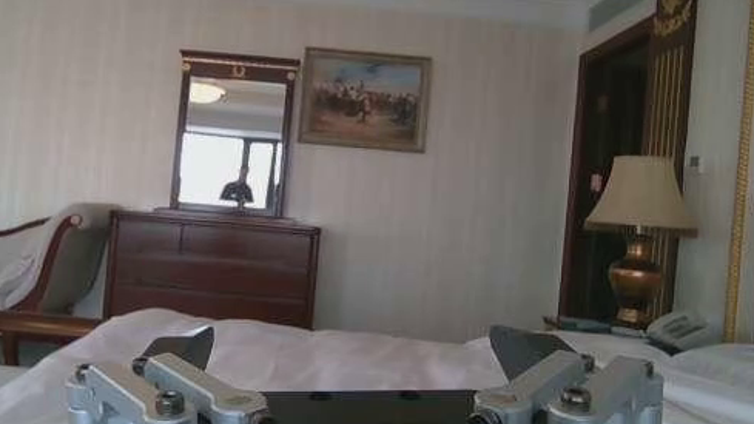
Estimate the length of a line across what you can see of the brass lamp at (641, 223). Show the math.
True span ≈ 57.0 cm
Edge pixels: (612, 287), (670, 161)
Span in pixels = √((670 - 612)² + (287 - 161)²) = 139 px
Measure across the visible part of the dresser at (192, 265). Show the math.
True span ≈ 111.9 cm
Edge pixels: (108, 261), (316, 273)
Span in pixels = √((316 - 108)² + (273 - 261)²) = 208 px
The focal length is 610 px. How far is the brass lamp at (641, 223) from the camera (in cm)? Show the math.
Distance = focal length × true span / span in pixels = 610 × 57.0 / 139 = 250.1 cm
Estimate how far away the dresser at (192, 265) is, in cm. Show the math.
Distance = focal length × true span / span in pixels = 610 × 111.9 / 208 = 328.2 cm
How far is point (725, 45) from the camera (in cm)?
243.0
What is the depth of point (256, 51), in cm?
377.5
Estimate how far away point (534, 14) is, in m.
3.820
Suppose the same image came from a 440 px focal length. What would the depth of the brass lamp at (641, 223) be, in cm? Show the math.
Distance = focal length × true span / span in pixels = 440 × 57.0 / 139 = 180.4 cm
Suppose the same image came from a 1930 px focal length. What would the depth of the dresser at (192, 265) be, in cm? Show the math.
Distance = focal length × true span / span in pixels = 1930 × 111.9 / 208 = 1038.3 cm
